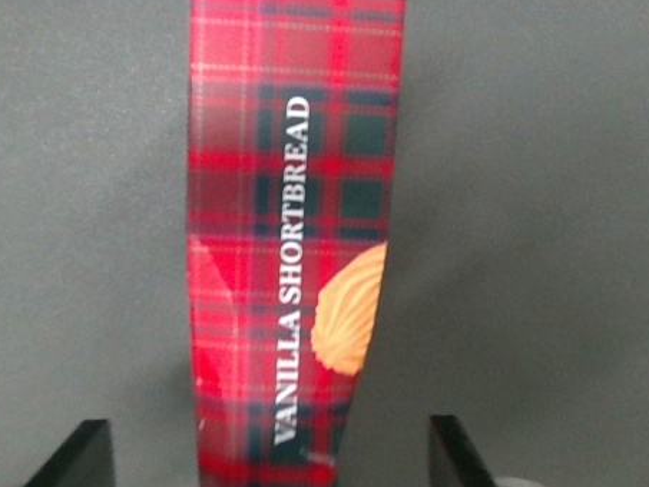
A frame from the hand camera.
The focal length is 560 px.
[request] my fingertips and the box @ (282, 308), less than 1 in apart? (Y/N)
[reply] N
